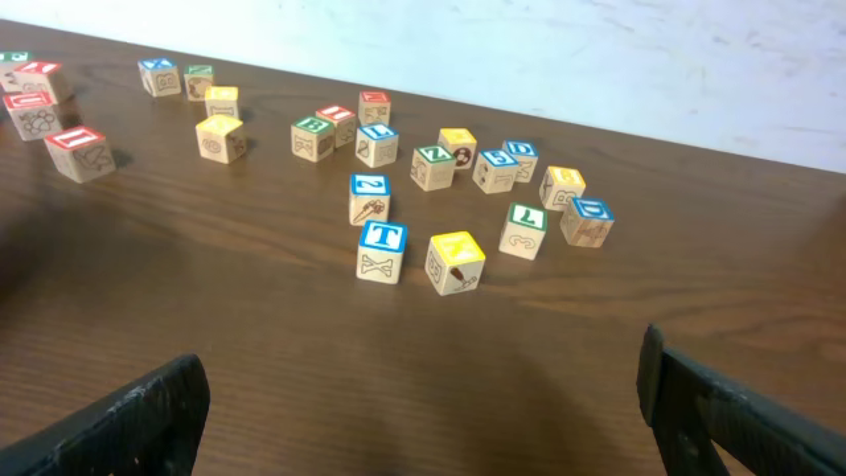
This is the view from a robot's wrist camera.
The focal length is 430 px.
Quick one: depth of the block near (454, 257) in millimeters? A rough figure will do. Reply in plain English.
Its depth is about 284 mm.

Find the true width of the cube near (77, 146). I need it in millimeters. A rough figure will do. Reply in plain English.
Around 42 mm across.

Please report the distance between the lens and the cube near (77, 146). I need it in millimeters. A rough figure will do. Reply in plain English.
Around 322 mm.

